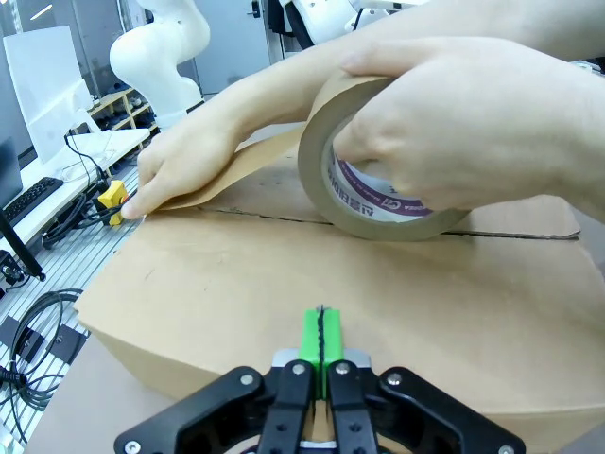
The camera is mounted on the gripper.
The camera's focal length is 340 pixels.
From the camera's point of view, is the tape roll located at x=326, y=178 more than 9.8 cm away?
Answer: yep
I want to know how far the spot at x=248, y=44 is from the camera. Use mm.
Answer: 3389 mm
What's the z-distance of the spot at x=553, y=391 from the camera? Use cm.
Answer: 12.0 cm
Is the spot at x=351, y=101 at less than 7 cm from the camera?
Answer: nope
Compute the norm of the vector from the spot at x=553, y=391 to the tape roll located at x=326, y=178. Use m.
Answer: 0.169 m
